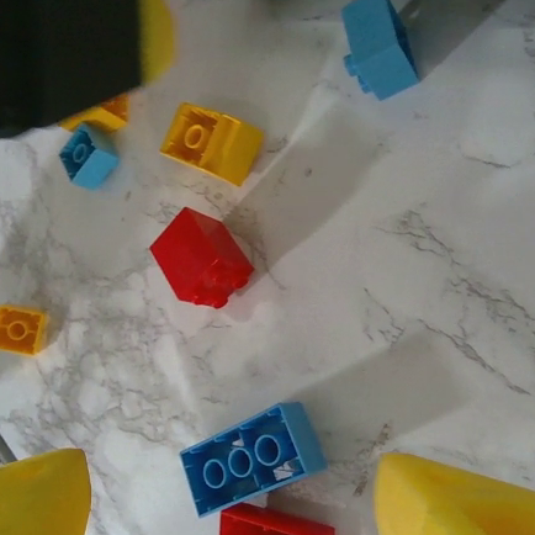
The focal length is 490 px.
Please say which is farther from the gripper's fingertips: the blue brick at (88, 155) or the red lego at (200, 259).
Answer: the blue brick
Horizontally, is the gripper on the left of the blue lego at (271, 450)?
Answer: yes
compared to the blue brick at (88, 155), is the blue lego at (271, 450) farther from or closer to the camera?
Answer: closer
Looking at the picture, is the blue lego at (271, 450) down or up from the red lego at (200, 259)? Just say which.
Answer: down
